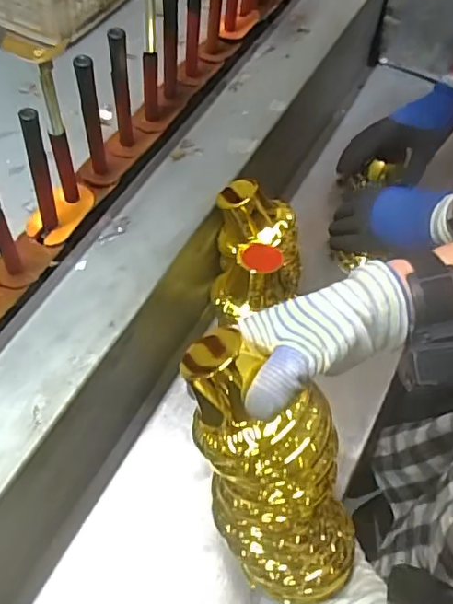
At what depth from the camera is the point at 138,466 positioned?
0.671m

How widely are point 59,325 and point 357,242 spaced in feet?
1.475

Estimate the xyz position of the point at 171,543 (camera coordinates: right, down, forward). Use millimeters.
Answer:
(-68, 297, 658)

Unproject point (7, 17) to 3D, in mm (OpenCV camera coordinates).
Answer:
(-310, -400, 775)

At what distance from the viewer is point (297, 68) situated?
0.804m

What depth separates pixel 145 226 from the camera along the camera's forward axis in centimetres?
61.7

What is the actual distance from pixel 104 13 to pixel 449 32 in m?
0.616

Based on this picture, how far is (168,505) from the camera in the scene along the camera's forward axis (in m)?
0.671

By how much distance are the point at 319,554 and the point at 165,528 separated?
273mm

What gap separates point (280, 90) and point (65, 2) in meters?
0.309

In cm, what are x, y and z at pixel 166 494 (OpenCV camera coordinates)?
(-7.6, 24.3, 67.4)

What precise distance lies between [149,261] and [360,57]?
0.722 m

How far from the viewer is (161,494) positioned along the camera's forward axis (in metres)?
0.673

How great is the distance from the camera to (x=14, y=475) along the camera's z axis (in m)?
0.459

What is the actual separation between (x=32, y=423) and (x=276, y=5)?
691 millimetres

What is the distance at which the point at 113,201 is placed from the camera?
0.621 meters

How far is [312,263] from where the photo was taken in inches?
32.89

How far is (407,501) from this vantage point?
2.453ft
